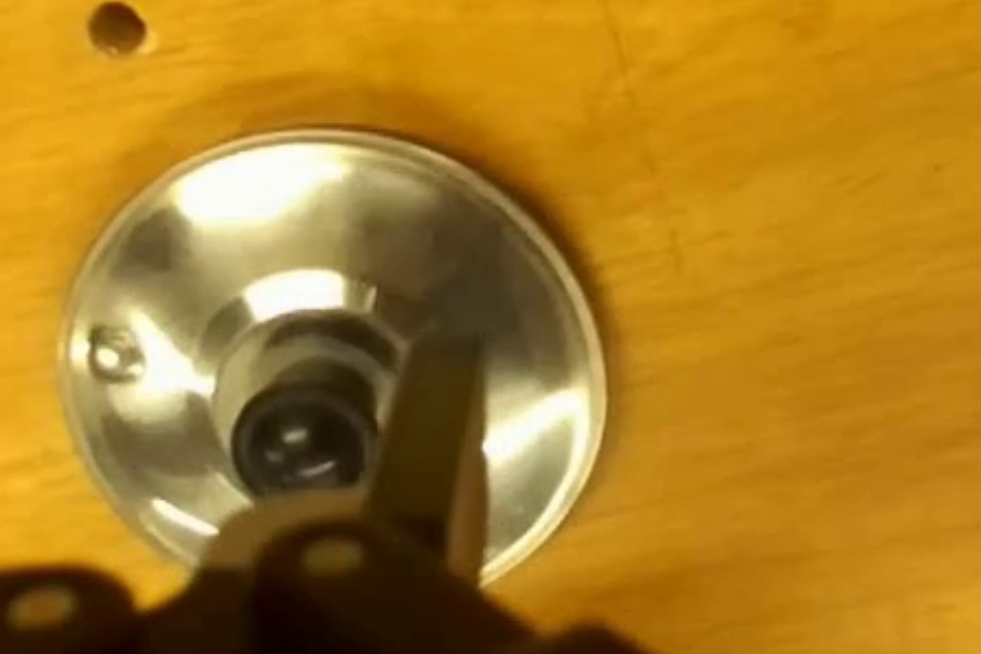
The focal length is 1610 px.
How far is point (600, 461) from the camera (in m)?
0.297
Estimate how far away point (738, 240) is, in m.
0.282
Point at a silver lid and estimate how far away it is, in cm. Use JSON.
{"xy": [317, 244], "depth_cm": 27.1}
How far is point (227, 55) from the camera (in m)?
0.269
